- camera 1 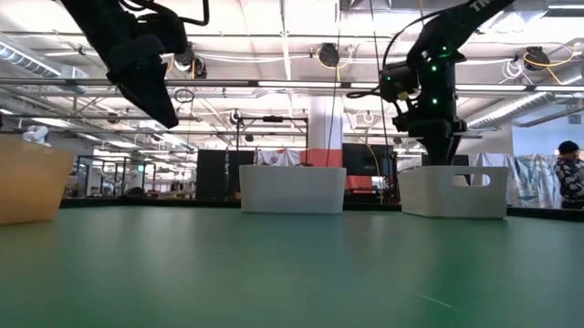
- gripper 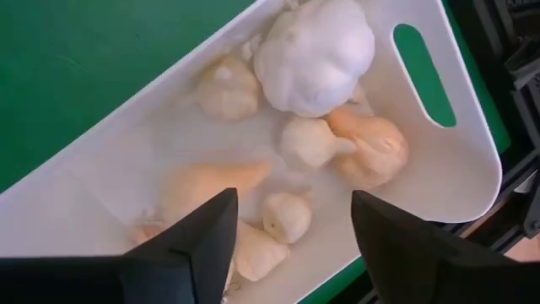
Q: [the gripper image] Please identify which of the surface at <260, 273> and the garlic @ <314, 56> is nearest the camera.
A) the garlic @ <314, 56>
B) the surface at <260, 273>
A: A
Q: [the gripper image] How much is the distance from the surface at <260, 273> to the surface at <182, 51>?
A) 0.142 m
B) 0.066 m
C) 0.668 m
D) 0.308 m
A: A
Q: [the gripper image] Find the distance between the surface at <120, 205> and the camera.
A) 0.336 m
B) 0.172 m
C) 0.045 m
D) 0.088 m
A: B
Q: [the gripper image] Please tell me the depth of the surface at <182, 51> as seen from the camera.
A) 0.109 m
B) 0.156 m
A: B
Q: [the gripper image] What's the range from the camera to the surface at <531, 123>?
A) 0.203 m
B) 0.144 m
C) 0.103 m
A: A
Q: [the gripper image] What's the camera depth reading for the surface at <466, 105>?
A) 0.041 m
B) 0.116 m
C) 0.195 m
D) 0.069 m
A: B
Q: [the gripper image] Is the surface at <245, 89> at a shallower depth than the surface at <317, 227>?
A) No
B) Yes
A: B
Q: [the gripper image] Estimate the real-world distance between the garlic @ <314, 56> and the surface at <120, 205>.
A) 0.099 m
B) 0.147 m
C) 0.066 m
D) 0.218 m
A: B
